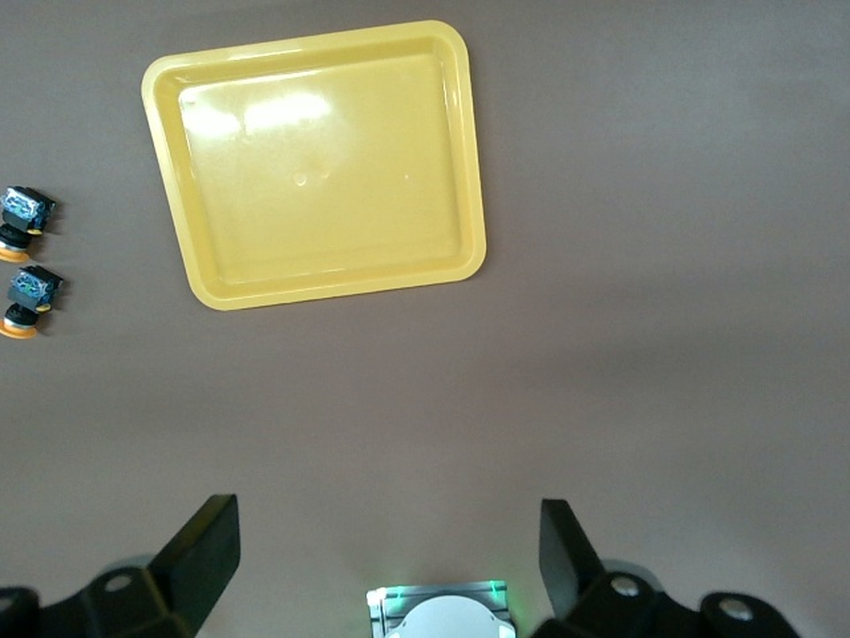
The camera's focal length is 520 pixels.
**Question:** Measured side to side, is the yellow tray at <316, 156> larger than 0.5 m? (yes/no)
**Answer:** no

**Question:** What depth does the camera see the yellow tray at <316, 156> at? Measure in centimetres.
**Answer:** 56.5

